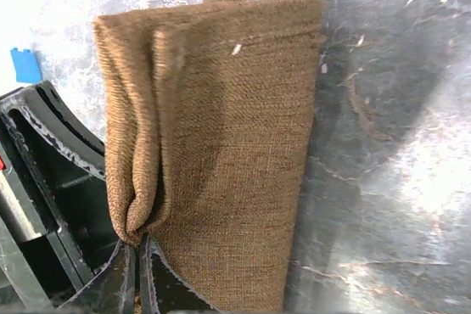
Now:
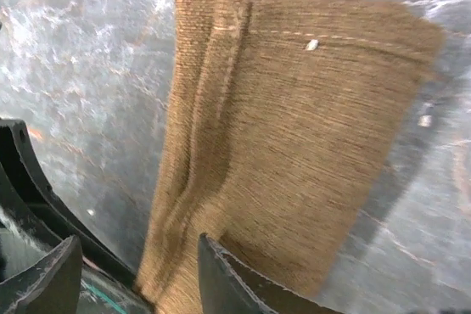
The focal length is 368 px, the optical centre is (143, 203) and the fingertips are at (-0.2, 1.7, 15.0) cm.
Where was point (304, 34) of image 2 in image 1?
[228, 41]
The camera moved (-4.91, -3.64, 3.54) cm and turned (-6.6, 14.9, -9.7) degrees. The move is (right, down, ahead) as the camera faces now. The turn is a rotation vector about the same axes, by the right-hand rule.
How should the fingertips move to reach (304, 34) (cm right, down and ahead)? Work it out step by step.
Same point in image 1: (228, 41)
Lens distortion: small
With the camera's turn undone = (228, 41) rotated by (6.6, -14.9, 9.7) degrees = (163, 4)
Shift in x = 163 - 304 = -141 px
Pixels from centre = 163 - 143 = 20 px
Depth = (focal length * move right - pixels from centre * move ahead) / shift = (368 * (-4.91) - 20 * 3.54) / (-141) = (-1806.88 - 70.8) / (-141) = -1877.68 / (-141) = 13.3 cm
Right of the camera = (x - centre x) * depth / focal length = (304 - 143) * 13.3 / 368 = 5.8 cm
Down from the camera = (y - centre y) * depth / focal length = (34 - 203) * 13.3 / 368 = -6.1 cm
Offset = (right, down, depth) - fingertips = (5.8, -6.1, 13.3) - (-0.2, 1.7, 15.0) = (6.0, -7.8, -1.7) cm
Is that point where the fingertips would close? no
